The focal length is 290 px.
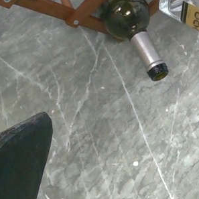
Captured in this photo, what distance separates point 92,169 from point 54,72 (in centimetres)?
17.0

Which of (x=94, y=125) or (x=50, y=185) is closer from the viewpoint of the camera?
(x=50, y=185)

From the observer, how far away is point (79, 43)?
0.506m

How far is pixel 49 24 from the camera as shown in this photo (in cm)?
52.5

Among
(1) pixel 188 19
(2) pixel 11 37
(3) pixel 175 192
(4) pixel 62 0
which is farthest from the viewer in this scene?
(2) pixel 11 37

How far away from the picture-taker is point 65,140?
43.4 centimetres

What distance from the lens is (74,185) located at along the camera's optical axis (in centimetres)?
40.7

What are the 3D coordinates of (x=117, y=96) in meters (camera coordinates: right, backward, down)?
(0.029, -0.462, -0.005)

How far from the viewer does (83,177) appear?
0.411 meters

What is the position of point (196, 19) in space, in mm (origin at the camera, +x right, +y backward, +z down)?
(113, -322, -94)

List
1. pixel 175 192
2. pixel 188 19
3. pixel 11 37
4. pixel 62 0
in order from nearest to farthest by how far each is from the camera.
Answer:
pixel 188 19, pixel 175 192, pixel 62 0, pixel 11 37

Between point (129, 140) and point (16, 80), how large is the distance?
0.200m

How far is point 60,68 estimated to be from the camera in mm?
486

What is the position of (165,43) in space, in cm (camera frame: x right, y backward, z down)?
(11.9, -50.5, -10.0)

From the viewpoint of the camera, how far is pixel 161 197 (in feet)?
1.297

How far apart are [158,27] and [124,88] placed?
0.466 ft

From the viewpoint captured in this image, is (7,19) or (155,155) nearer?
(155,155)

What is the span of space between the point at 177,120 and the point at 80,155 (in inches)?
6.11

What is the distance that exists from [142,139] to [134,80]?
0.330ft

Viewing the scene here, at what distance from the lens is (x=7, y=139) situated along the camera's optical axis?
11.2cm

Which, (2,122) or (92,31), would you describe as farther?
(92,31)

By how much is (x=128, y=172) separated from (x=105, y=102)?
0.367 feet

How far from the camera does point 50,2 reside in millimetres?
385
